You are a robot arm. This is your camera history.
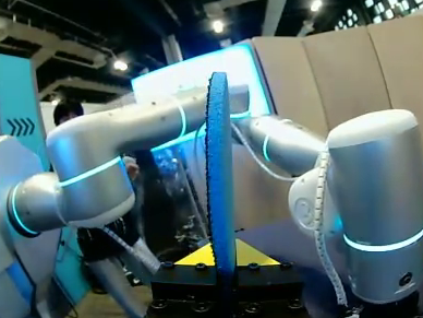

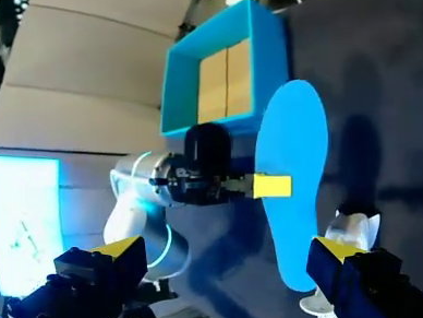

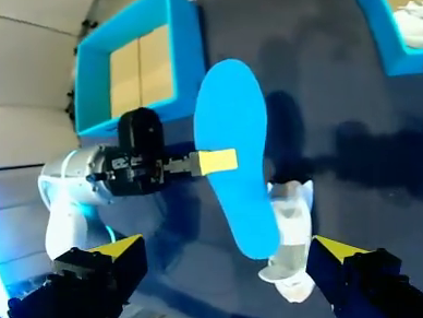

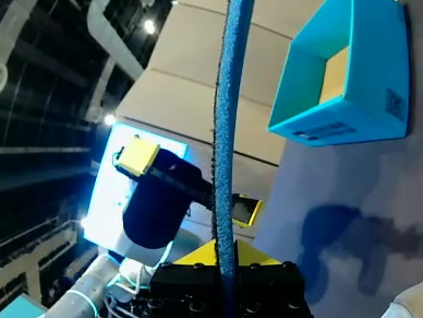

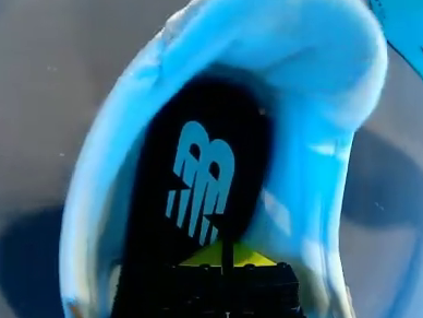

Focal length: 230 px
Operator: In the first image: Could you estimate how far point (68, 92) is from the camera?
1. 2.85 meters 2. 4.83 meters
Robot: 2
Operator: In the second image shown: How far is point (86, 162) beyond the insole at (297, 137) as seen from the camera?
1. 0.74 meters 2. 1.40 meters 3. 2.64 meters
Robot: 2
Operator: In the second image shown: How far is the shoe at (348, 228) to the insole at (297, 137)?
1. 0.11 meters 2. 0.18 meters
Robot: 2
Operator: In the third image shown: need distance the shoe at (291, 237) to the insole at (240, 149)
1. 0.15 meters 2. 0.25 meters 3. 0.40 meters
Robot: 2
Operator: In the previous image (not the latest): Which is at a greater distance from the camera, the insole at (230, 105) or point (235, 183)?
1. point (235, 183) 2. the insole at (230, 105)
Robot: 1
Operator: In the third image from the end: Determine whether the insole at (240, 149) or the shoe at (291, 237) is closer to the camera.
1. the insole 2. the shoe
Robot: 1
